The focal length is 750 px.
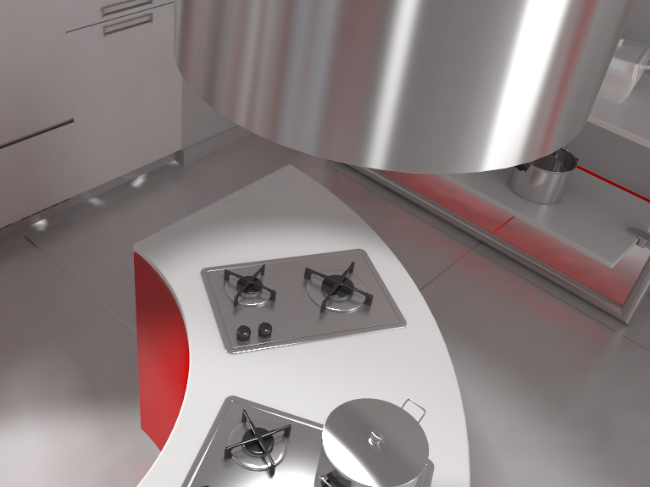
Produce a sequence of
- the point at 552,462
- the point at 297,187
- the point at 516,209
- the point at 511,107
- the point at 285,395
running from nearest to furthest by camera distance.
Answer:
the point at 511,107 → the point at 285,395 → the point at 297,187 → the point at 552,462 → the point at 516,209

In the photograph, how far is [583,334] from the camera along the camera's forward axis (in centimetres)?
321

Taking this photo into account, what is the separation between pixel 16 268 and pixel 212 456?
1941mm

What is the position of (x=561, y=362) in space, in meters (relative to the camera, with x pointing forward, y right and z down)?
(3.07, 0.95, 0.48)

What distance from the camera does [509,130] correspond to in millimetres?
940

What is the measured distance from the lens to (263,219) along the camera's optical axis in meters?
2.10

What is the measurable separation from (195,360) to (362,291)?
45cm

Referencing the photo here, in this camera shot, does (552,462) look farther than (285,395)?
Yes

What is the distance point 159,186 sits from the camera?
3639 millimetres

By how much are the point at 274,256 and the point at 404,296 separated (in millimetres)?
356

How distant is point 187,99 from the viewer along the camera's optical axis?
3.61 m

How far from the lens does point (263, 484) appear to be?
144 cm

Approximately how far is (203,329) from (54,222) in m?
1.87

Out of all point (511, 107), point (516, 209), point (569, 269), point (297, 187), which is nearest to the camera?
point (511, 107)

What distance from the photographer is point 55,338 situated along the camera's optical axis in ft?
9.20

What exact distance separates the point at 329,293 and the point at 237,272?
0.81 ft

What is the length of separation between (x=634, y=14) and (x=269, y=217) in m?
1.88

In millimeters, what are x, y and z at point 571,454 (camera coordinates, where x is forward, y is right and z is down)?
(2718, 876, 752)

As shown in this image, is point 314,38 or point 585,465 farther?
point 585,465

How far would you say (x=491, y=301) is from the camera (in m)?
3.31

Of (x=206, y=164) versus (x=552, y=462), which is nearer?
(x=552, y=462)

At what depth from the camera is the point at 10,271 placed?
3.05 meters

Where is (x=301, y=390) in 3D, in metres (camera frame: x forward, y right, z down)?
(1.64, -0.05, 0.32)
